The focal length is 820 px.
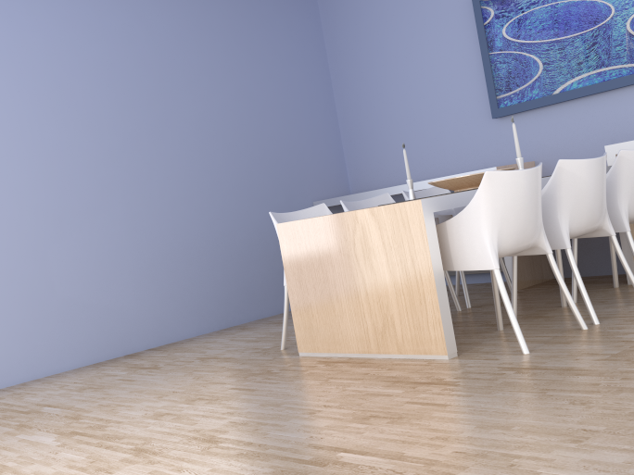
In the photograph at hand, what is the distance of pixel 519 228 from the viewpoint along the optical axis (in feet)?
12.1

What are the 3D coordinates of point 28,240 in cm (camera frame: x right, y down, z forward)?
(-186, 2, 520)

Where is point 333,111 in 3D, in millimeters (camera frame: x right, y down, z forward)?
(139, -1098, 7173)

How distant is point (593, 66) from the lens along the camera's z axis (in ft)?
17.7

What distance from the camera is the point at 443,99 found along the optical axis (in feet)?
20.9

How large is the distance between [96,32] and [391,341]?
3231 millimetres

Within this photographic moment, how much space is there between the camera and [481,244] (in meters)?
3.65

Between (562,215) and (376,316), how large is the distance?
1.02m

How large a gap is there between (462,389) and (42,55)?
3748 mm

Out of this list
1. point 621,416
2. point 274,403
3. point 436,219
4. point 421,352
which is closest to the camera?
point 621,416

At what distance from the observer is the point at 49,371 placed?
205 inches

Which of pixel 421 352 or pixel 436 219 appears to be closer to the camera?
pixel 421 352

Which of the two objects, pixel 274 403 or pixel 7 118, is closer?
pixel 274 403

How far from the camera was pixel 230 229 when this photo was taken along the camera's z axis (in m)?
6.30

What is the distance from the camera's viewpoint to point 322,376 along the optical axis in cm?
376

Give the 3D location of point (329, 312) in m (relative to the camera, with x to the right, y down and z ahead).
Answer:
(0.06, 0.38, 4.19)

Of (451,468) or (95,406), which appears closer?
(451,468)

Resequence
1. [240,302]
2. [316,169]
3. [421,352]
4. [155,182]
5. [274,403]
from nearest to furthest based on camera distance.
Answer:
1. [274,403]
2. [421,352]
3. [155,182]
4. [240,302]
5. [316,169]

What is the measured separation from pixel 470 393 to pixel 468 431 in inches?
18.7

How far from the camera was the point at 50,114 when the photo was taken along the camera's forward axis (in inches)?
212

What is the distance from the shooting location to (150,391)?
4.08 metres

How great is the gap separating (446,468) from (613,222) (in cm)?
263

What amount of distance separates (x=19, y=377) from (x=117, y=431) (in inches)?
81.6
